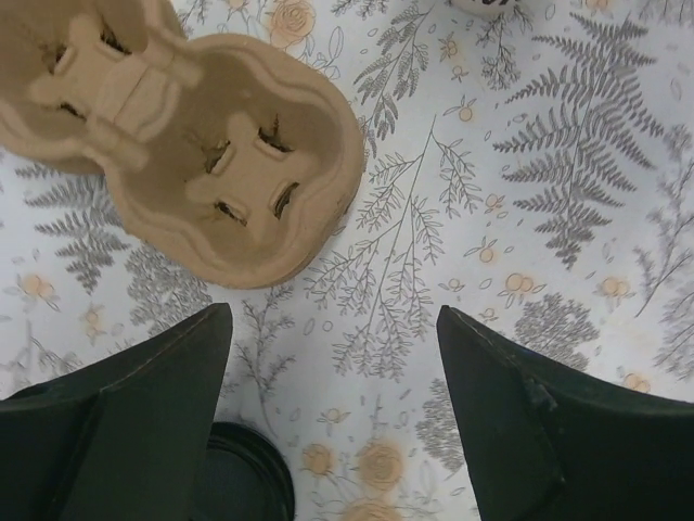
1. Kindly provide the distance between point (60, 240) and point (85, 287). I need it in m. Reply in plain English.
approx 0.033 m
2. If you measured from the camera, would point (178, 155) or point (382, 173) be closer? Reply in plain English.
I'd say point (178, 155).
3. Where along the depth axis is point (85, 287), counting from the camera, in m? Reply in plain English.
Around 0.265 m.
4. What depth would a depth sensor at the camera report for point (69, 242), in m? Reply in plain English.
Maybe 0.265 m.
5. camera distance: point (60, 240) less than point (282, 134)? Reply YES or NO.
NO
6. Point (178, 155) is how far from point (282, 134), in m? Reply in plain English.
They're about 0.054 m apart.
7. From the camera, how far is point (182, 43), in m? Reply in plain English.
Around 0.197 m.
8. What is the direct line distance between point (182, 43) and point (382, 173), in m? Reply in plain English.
Approximately 0.129 m.
